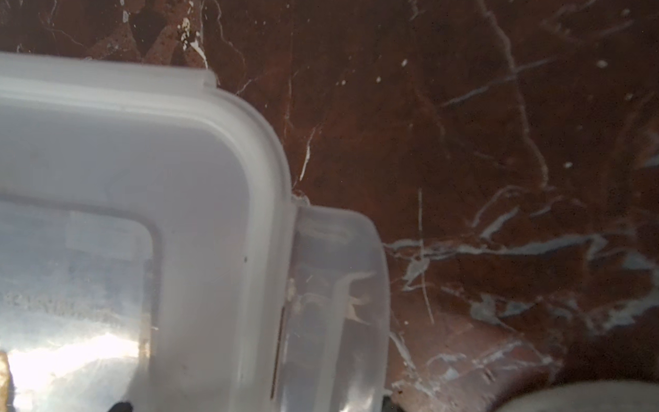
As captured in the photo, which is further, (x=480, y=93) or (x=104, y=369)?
(x=480, y=93)

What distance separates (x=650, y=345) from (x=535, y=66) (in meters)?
0.076

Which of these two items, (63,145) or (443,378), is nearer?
(63,145)

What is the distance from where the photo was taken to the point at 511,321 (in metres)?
0.125

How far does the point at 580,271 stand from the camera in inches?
4.62

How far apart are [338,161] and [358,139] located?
11 millimetres

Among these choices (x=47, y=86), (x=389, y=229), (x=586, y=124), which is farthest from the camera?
(x=389, y=229)

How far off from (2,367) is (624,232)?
0.179 m

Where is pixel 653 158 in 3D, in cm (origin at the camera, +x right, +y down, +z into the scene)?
(7.9, -1.1, 11.0)

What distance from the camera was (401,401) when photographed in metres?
0.140

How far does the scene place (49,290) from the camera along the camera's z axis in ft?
0.281

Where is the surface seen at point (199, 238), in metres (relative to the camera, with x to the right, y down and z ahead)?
(-0.034, 0.008, 0.086)

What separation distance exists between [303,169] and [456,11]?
7.0 cm

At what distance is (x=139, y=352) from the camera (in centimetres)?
8.8

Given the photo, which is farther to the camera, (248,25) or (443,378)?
(248,25)

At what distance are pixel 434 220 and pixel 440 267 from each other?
1.5cm

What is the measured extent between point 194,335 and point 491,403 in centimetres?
10.0

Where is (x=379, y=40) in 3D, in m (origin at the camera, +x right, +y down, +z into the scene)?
(0.016, -0.055, 0.134)

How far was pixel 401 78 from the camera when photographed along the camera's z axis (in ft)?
0.432

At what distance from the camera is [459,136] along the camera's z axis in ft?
0.414

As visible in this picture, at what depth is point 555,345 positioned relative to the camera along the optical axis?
121 millimetres

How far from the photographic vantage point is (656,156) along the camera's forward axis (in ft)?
0.360

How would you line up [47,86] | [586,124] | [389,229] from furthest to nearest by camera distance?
[389,229] → [586,124] → [47,86]
